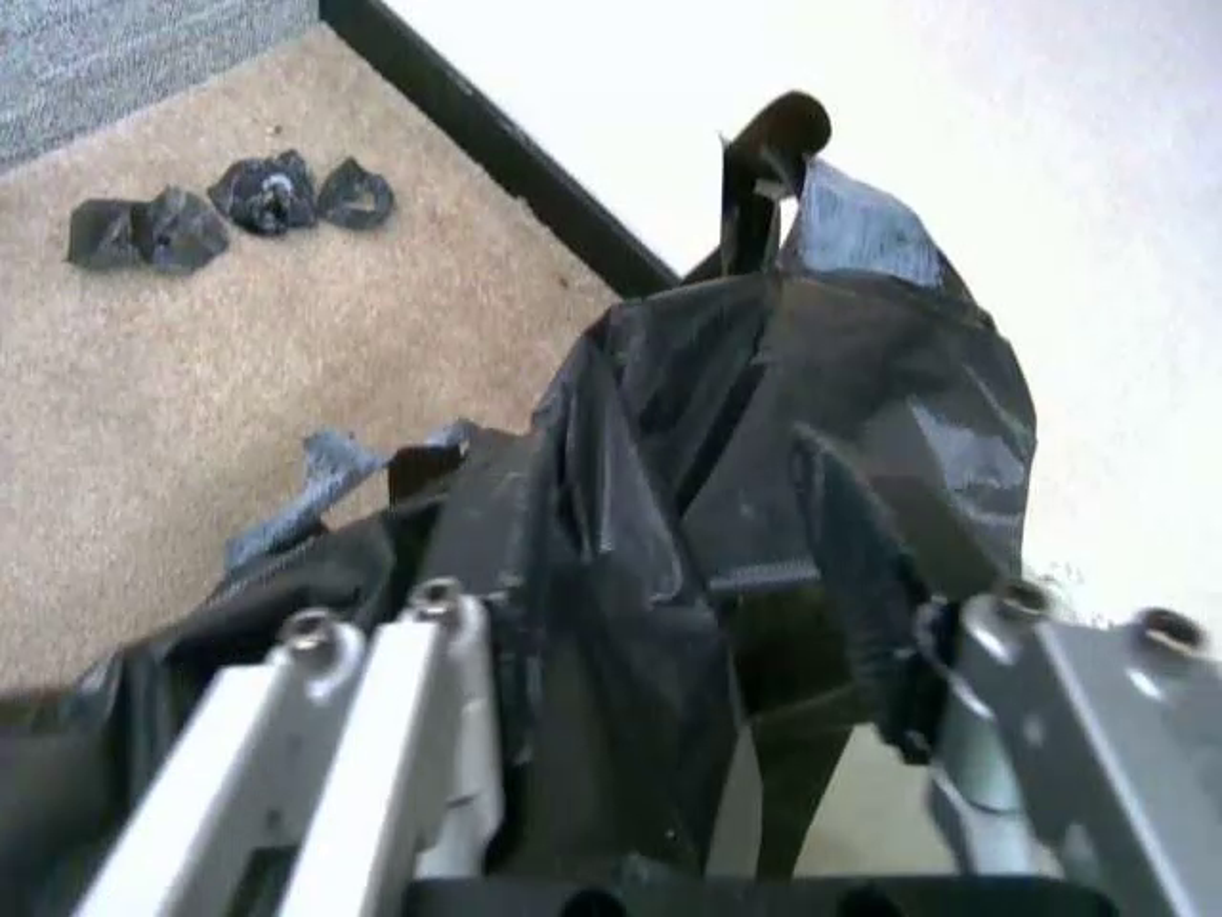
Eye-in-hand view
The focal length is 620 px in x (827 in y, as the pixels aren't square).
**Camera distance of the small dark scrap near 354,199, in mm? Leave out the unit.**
537

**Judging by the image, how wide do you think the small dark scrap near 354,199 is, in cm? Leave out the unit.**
5.9

